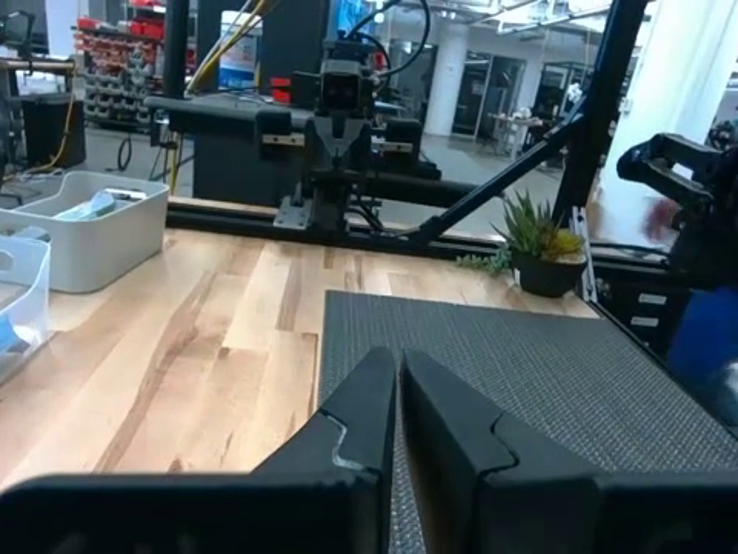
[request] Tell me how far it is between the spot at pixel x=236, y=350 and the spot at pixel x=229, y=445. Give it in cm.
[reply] 10.3 centimeters
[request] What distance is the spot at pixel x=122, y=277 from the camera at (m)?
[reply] 0.473 meters
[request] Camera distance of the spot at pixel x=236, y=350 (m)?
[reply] 0.391 meters
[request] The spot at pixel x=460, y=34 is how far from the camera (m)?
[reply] 3.539 meters
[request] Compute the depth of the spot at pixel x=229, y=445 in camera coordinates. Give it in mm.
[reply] 302 millimeters
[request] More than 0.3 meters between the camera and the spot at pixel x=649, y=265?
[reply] yes
